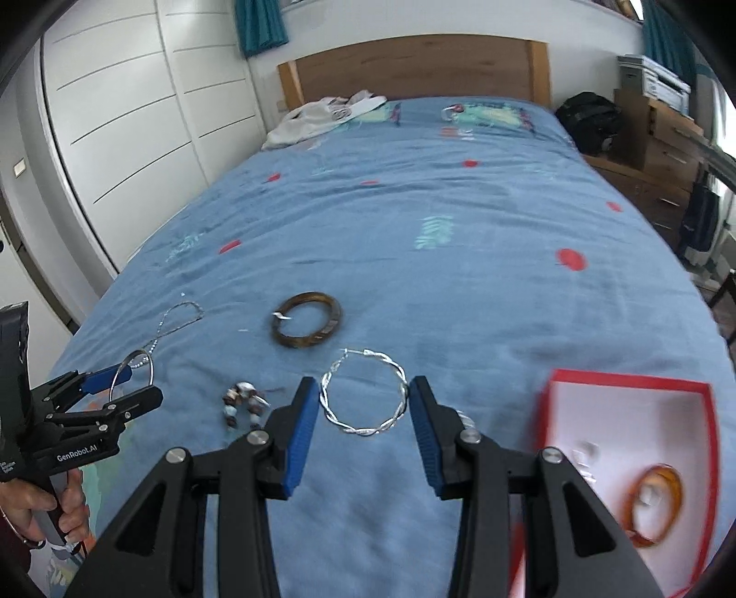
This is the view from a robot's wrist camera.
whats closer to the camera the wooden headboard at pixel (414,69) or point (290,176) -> point (290,176)
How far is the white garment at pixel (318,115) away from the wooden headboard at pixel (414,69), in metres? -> 0.612 metres
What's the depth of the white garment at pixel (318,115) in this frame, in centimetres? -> 107.9 centimetres
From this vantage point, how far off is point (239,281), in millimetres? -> 379 millimetres
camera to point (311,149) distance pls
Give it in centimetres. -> 90.6 centimetres
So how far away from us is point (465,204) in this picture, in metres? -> 0.431 metres
